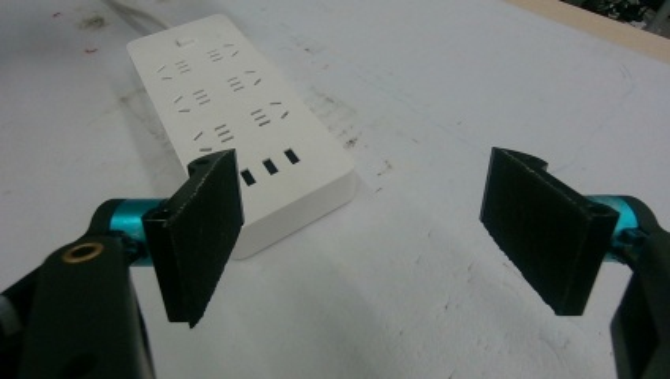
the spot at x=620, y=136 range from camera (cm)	24.3
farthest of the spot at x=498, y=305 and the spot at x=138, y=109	spot at x=138, y=109
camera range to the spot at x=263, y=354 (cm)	16.5
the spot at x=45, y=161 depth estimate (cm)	24.3
